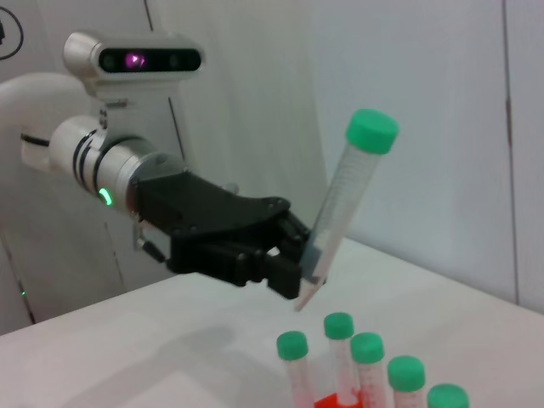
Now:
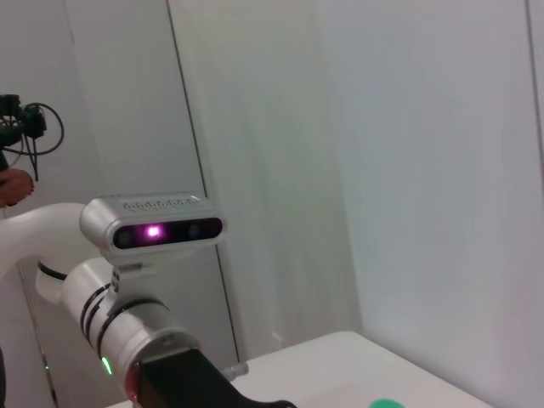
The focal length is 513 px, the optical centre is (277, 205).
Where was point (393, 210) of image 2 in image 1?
[359, 105]
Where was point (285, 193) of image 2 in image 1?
[252, 106]
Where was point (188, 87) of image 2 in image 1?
out of view
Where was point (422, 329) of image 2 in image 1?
[386, 218]
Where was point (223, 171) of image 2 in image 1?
[187, 89]
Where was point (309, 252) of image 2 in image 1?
[278, 165]
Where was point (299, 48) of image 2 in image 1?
out of view
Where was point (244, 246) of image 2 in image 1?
[213, 165]
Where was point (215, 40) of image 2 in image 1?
out of view
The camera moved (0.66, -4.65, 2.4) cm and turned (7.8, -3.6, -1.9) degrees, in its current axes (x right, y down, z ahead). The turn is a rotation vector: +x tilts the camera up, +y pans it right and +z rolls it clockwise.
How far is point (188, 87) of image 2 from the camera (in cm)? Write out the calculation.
Same point in image 1: out of view, so can't triangulate
Depth by eye: about 225.7 cm
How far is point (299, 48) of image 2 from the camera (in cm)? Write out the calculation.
Same point in image 1: out of view, so can't triangulate
Depth by eye: about 126.3 cm
